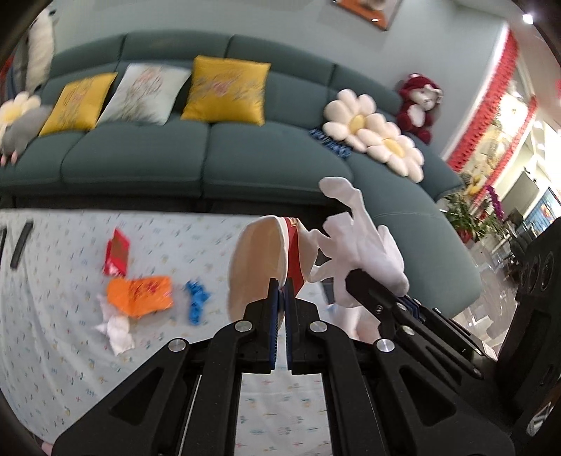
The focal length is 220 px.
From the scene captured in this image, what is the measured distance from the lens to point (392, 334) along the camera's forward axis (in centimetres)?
8.3

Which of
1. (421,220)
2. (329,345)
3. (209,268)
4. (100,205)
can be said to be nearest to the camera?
(329,345)

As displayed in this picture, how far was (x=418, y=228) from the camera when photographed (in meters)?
0.829

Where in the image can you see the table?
(53,351)

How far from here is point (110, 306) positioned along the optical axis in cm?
28.9

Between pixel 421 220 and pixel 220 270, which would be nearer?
pixel 220 270

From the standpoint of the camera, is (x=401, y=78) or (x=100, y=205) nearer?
(x=100, y=205)

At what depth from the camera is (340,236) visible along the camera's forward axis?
155 mm

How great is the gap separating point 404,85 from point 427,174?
0.846 m

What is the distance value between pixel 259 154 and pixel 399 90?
1479 millimetres

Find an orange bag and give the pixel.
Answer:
(140, 295)

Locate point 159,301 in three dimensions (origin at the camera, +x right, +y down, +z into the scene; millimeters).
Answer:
(-209, 126, 312)

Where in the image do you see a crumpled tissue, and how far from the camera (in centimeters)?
[116, 326], 25.8 centimeters

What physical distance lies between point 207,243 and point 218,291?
11.9 centimetres

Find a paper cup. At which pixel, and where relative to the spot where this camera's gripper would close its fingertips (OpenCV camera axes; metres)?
(259, 260), offset (-0.014, -0.013, 0.018)

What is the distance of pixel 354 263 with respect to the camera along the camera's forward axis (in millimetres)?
140

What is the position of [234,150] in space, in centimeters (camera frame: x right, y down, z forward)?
(-19.6, -32.6, 85.6)

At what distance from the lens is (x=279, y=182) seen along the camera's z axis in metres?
0.905

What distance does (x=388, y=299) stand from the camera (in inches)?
4.62

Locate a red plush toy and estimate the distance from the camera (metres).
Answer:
(421, 105), 1.341 metres

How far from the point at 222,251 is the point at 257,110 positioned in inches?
34.46

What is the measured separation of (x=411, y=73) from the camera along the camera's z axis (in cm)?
128.4

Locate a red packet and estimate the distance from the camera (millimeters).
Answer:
(117, 251), 338 millimeters
